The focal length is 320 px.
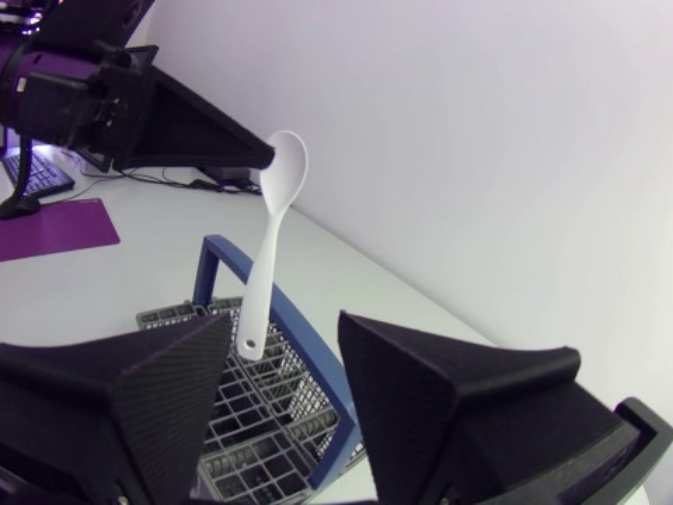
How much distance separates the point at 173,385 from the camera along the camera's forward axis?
69 millimetres

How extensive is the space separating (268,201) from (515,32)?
714mm

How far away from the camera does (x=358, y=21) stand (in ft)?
2.401

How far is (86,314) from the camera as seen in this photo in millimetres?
354

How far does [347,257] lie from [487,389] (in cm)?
75.7

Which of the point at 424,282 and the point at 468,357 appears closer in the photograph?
the point at 468,357

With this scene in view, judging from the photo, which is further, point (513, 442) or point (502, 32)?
point (502, 32)

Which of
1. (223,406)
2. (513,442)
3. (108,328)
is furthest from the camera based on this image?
(108,328)

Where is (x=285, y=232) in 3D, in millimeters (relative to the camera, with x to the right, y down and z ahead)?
(-134, -53, 830)

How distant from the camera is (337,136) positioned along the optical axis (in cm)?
85.8

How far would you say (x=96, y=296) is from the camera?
39.3 centimetres

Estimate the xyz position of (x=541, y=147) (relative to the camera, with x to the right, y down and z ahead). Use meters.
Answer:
(0.438, -0.205, 0.540)

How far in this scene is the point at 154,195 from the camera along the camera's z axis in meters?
0.777

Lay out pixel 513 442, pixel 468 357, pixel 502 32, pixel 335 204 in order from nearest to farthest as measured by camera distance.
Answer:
pixel 513 442 → pixel 468 357 → pixel 502 32 → pixel 335 204

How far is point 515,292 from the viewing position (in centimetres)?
62.8

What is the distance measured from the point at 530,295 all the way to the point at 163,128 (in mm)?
716

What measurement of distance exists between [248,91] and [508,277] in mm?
1057

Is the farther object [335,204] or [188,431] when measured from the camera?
[335,204]

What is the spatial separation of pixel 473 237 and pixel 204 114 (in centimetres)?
66.5

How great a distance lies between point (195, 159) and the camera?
13.8 cm

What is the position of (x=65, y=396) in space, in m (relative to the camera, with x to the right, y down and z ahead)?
(-0.047, 0.028, 0.038)

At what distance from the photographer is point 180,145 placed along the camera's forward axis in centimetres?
12.9

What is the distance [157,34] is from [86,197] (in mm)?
1790
